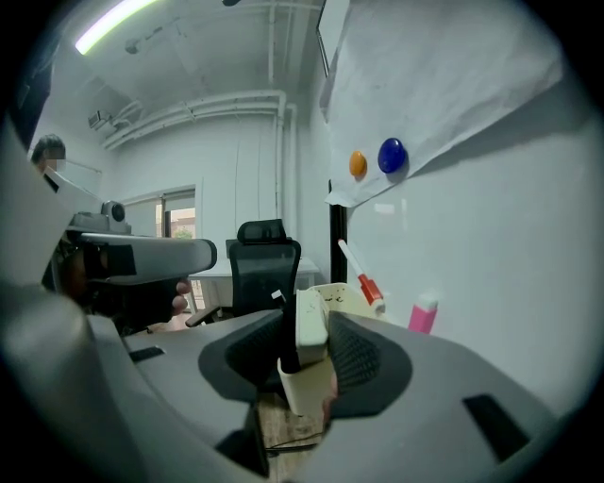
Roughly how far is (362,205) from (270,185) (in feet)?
5.986

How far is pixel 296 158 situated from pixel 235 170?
84.5 cm

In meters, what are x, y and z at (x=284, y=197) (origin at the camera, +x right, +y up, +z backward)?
(-0.266, 0.573, -1.781)

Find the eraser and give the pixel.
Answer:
(310, 342)

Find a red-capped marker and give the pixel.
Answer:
(363, 276)

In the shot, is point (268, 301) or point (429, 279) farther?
point (268, 301)

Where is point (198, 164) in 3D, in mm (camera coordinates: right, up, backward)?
(-1493, 1086, -1576)

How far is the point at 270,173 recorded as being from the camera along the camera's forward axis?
175.3 centimetres

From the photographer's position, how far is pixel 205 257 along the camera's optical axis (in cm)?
9.6

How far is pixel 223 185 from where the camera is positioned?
1.664 meters

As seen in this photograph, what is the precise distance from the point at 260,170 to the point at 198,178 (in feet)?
2.888

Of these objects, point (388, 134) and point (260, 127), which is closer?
point (388, 134)

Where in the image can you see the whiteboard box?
(344,300)

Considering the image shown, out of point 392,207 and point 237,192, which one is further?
point 237,192

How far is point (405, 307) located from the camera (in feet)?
0.330

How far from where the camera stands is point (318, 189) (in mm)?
1517

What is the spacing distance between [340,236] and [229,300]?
6.608 feet

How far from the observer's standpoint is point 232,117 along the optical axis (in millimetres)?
1573

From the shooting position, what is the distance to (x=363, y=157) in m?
0.142

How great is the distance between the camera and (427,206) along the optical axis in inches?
3.04
